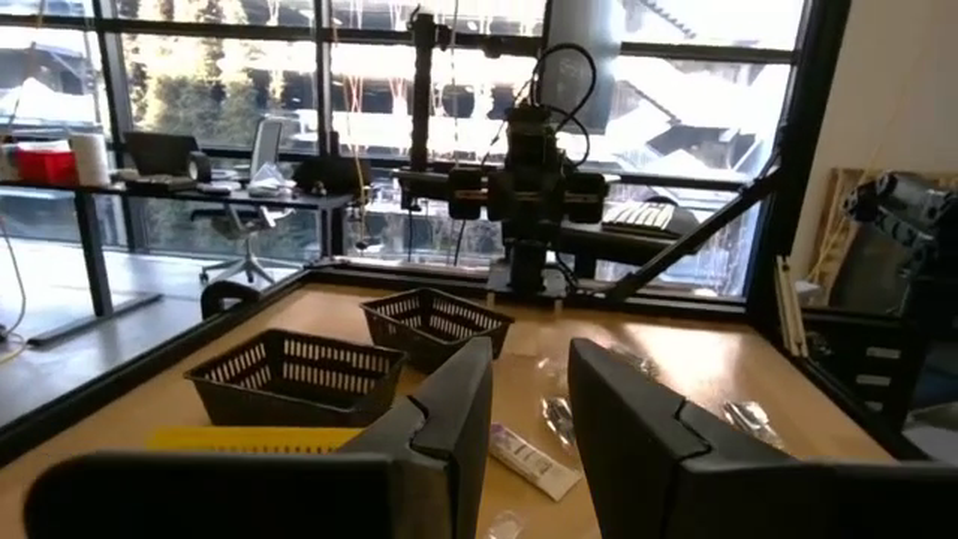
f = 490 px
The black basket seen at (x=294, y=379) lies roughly 432 mm from the fingertips.
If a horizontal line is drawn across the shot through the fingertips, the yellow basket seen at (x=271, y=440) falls below it.
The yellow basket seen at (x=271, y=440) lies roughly 278 mm from the fingertips.
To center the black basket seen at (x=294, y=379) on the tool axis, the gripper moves 201 mm left and 208 mm down.
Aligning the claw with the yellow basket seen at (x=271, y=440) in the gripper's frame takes 153 mm left and 160 mm down.
